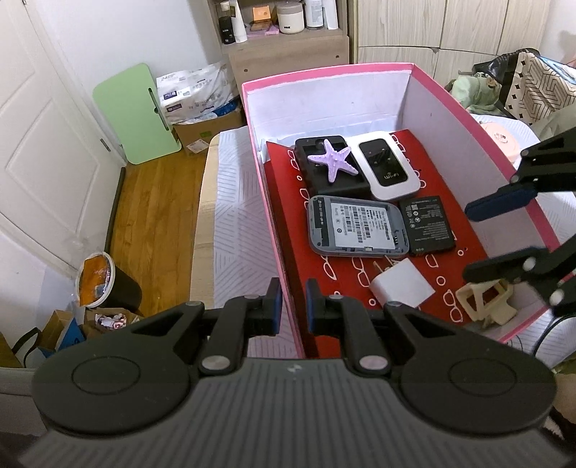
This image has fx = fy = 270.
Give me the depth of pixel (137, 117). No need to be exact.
around 115 cm

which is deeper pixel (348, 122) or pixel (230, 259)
pixel (348, 122)

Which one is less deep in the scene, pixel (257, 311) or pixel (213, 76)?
pixel (257, 311)

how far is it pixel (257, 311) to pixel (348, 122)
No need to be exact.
around 27 cm

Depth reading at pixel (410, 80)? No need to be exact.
around 27 cm

